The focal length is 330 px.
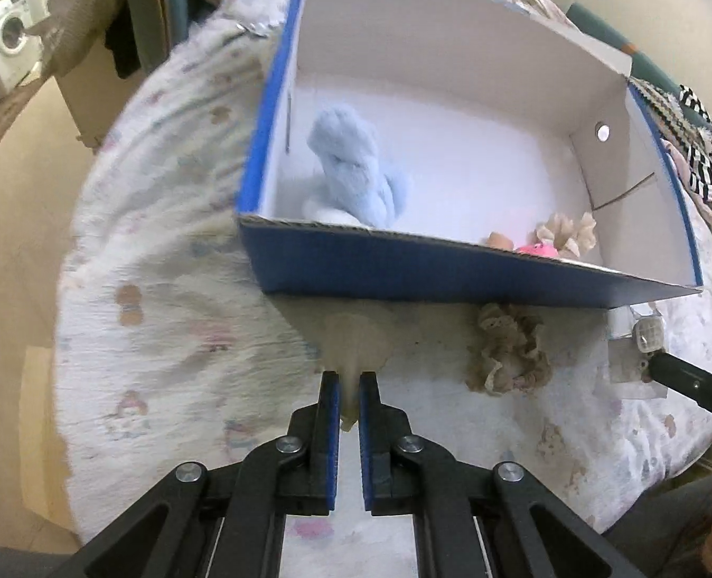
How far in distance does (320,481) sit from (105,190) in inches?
11.08

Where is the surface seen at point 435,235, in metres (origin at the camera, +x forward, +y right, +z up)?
(0.237, 0.060, 0.040)

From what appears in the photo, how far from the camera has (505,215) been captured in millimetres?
257

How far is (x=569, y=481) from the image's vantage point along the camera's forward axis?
7.06 inches

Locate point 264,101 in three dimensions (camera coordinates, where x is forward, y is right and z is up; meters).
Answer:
(0.106, -0.034, 0.072)

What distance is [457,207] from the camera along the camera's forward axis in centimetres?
24.8

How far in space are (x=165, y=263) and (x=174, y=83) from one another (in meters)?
0.23

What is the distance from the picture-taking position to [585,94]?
24.1 cm

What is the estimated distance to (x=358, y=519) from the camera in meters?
0.15

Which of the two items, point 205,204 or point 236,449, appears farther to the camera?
point 205,204

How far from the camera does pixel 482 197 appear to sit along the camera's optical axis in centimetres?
25.6

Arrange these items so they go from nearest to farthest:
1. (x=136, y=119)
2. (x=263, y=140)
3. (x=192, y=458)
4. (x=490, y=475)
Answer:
(x=490, y=475), (x=263, y=140), (x=192, y=458), (x=136, y=119)

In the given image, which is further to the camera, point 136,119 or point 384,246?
point 136,119

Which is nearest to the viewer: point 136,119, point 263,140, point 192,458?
point 263,140

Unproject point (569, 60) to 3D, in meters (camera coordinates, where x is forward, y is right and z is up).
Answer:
(0.206, 0.210, 0.223)

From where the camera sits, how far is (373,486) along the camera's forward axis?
6.6cm

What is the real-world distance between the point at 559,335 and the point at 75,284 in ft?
1.25

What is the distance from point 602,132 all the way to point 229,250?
15.85 inches

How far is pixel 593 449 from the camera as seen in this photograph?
193mm

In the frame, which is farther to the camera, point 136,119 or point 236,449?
point 136,119

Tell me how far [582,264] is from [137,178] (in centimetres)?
30.9

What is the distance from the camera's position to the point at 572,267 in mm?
120
